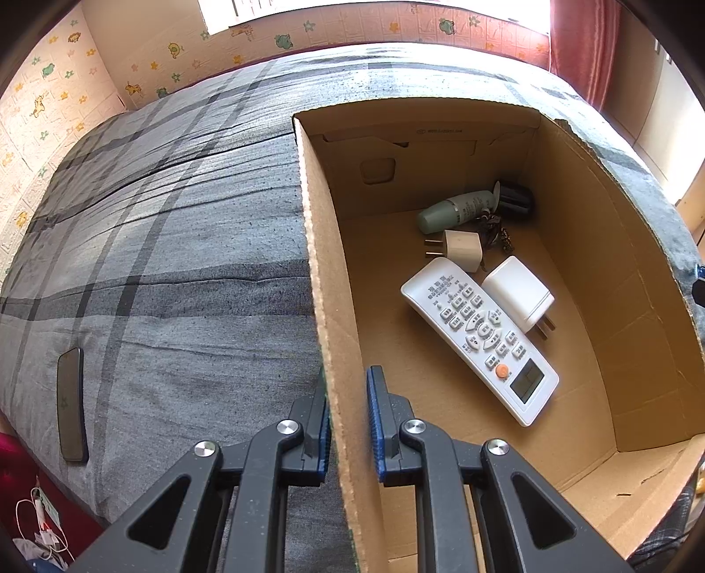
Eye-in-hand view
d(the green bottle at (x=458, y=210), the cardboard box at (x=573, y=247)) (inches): 4.4
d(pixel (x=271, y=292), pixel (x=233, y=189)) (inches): 6.9
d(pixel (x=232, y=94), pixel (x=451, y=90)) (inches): 19.8
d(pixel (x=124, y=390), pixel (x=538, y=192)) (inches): 17.7
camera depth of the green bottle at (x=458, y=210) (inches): 8.3
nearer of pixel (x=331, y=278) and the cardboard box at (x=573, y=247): pixel (x=331, y=278)
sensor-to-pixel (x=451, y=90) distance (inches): 14.8
